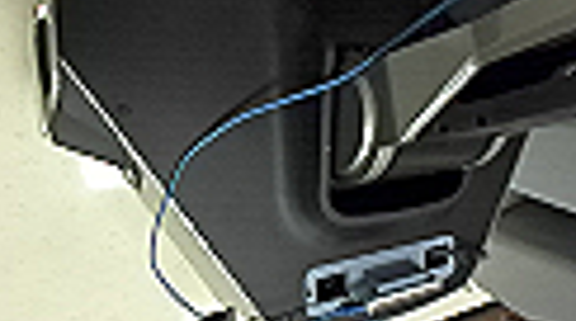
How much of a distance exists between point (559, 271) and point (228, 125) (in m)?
0.88

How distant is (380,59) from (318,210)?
0.529ft

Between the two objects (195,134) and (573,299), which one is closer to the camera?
(195,134)

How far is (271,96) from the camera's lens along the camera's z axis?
15.92 inches

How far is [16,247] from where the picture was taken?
0.64 metres

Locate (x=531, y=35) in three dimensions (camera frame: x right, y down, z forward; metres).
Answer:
(0.145, -0.075, 0.249)

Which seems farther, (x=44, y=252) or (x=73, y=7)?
(x=44, y=252)

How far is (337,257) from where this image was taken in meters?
0.46

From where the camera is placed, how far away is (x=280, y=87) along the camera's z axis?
40.5 centimetres

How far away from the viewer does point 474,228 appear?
566mm

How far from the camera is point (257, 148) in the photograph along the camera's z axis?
404 mm

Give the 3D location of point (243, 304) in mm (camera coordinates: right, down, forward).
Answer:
(-45, 147, 444)

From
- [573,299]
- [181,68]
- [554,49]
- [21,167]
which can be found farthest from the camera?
[573,299]

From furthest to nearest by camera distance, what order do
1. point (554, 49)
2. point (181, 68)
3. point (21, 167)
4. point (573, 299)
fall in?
point (573, 299)
point (21, 167)
point (181, 68)
point (554, 49)

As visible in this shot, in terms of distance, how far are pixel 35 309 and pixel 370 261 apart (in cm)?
53.1

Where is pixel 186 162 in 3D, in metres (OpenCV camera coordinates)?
(-0.089, 0.002, 0.380)

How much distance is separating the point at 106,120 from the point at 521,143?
0.53 meters

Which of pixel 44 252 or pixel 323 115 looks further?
pixel 44 252

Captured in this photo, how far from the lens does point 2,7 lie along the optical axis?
556 millimetres

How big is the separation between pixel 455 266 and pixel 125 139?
0.43 meters

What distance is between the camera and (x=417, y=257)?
51.9 cm

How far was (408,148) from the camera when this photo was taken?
0.39 meters

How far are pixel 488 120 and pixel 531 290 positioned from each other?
0.90 meters
